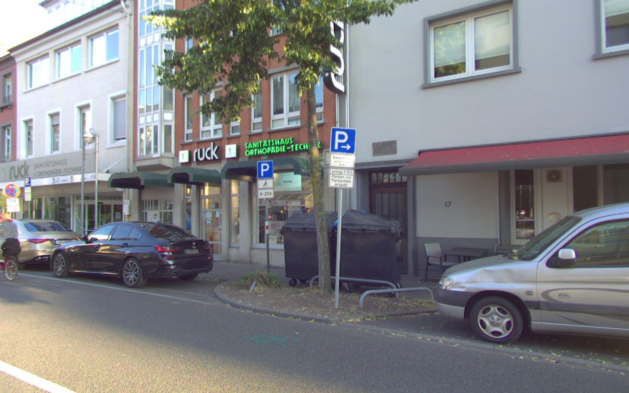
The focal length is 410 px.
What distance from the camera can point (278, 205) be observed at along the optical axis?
764 inches

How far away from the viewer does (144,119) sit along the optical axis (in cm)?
1471

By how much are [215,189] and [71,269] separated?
6.77 meters

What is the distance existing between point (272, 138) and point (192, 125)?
131 inches

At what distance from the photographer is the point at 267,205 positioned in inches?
741

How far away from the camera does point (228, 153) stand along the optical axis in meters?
13.0

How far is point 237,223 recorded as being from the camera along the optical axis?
44.2 ft

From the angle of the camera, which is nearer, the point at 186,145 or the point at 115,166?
the point at 186,145

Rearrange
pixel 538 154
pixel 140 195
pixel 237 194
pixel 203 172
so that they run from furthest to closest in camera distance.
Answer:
pixel 140 195 → pixel 237 194 → pixel 203 172 → pixel 538 154

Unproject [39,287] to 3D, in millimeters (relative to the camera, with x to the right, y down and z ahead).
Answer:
(-5891, 1902, 8312)

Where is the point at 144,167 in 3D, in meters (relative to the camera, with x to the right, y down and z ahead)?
(-6.26, -1.03, 14.69)

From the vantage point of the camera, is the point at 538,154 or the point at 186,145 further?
the point at 186,145

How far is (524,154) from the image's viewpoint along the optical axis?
797 centimetres

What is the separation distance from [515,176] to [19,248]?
1138 centimetres

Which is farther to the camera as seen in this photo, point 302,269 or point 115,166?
point 115,166

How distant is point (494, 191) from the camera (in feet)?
31.3

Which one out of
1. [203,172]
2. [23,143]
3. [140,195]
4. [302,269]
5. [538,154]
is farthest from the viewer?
[23,143]

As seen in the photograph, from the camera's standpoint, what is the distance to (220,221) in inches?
621

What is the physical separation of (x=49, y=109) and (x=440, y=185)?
18.3 metres

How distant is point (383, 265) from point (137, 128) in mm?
11313

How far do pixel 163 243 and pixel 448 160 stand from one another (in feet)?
19.9

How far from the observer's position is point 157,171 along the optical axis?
14737mm

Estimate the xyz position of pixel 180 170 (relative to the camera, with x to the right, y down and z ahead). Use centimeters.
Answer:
(-414, -77, 1241)
